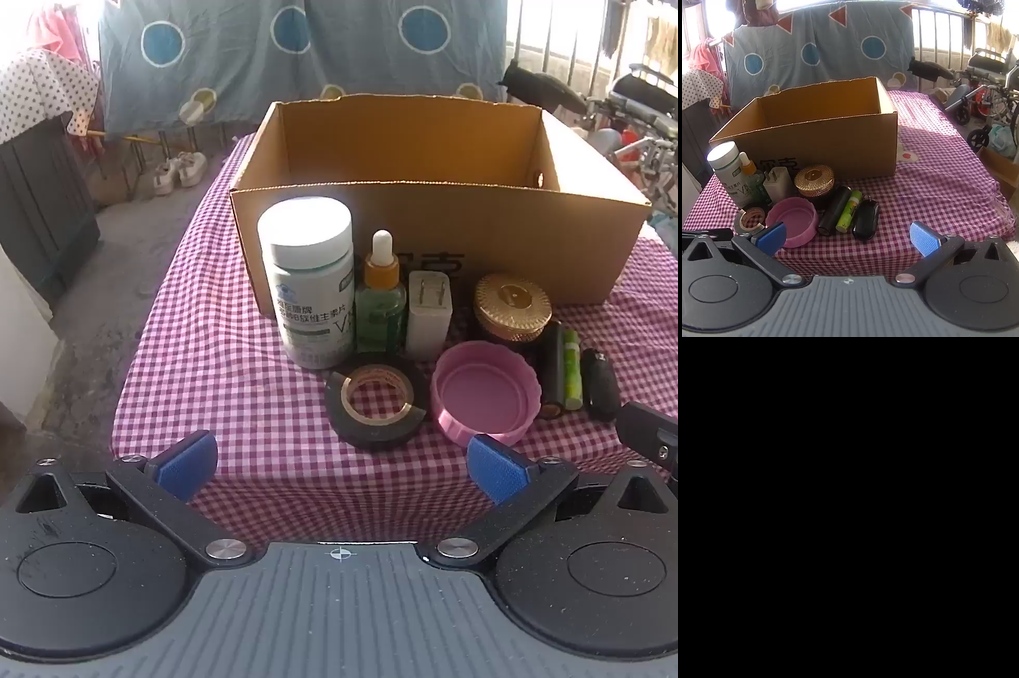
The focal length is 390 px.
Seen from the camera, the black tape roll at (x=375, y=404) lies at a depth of 232 millimeters.
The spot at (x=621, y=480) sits 72 millimeters from the camera.
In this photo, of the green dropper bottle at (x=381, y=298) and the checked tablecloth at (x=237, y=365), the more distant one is the checked tablecloth.
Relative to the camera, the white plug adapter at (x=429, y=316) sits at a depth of 226 millimeters.
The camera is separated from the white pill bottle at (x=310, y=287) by 200 millimeters.
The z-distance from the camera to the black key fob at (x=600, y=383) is 222 millimeters.
